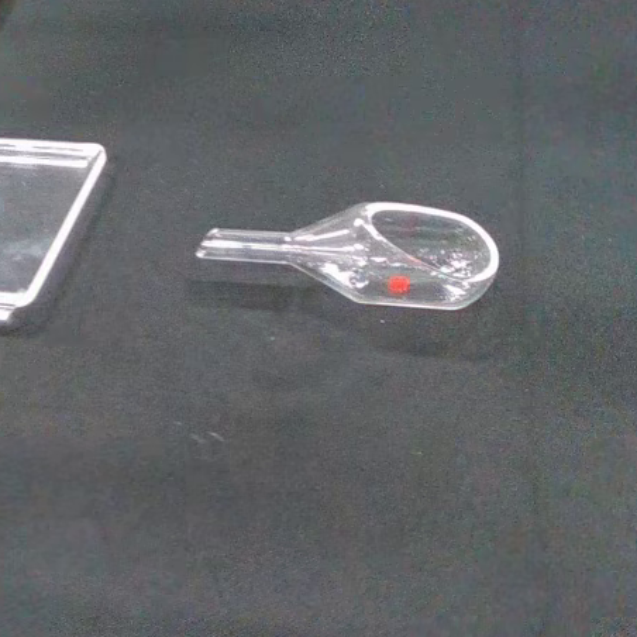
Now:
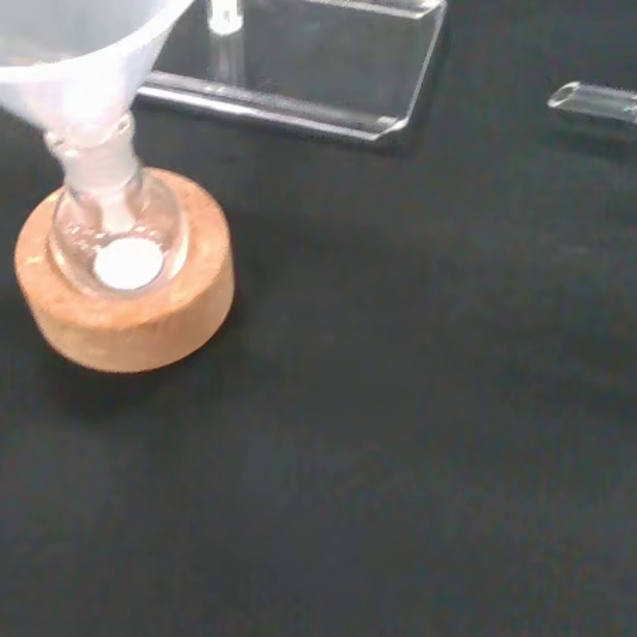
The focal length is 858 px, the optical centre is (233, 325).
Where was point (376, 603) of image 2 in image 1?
out of view
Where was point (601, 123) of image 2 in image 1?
[261, 267]
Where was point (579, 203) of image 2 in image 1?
[224, 372]
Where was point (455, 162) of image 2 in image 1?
[88, 337]
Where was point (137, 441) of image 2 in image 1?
out of view
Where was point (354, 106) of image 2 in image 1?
out of view
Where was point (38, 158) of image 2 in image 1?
out of view
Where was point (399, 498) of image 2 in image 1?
out of view
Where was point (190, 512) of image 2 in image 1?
out of view
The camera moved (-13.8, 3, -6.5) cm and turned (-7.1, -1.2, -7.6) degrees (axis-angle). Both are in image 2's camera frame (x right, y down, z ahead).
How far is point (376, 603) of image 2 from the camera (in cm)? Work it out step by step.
Match in image 1: out of view, so can't triangulate
Depth ≈ 26.6 cm
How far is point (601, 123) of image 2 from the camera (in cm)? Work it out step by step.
Match in image 1: (261, 267)
Lens distortion: small
With the camera's turn undone = (261, 267) rotated by (7.1, 1.2, 7.6) degrees = (294, 164)
Shift in x = 294 - 601 = -307 px
Pixels from centre = 294 - 233 = 61 px
Depth = (focal length × move right - pixels from centre × move ahead) / shift = (858 × (-13.8) - 61 × (-6.5)) / (-307) = (-11840.4 - (-396.5)) / (-307) = -11443.9 / (-307) = 37.3 cm
